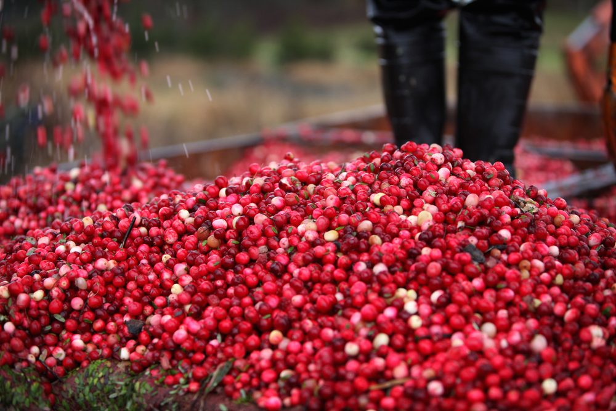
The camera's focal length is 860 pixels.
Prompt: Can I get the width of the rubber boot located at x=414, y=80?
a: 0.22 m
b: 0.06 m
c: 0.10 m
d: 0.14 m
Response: d

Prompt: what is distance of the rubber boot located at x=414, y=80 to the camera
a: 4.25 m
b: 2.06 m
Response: b

